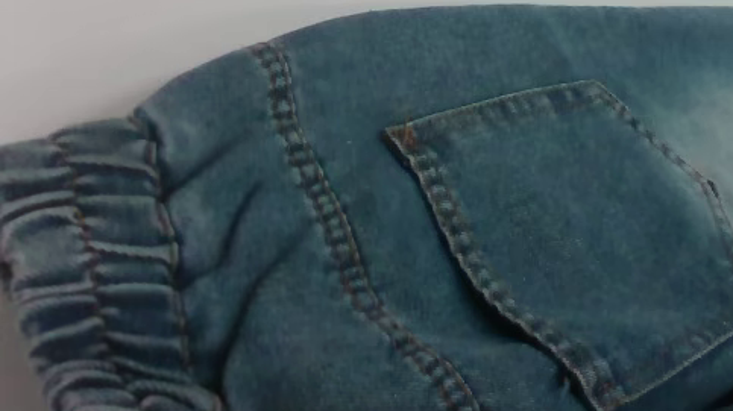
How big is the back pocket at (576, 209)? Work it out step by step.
Actual span ≈ 12.3 cm
Opposite edges: (504, 96), (678, 369)
Span in the image = √((678 - 504)² + (369 - 96)²) = 324 px
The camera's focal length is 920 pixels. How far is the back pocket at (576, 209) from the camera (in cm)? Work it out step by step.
Distance from the camera = focal length · actual span / span in the image = 920 · 12.3 / 324 = 34.9 cm
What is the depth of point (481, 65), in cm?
36.6
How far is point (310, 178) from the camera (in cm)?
29.7
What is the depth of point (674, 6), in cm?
48.0
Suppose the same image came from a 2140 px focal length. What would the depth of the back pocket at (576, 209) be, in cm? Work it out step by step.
Distance from the camera = focal length · actual span / span in the image = 2140 · 12.3 / 324 = 81.2 cm
